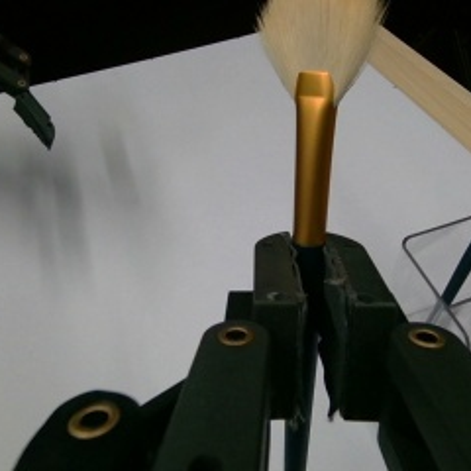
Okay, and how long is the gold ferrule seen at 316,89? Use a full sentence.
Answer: The longest side of the gold ferrule seen at 316,89 is approximately 1.4 inches.
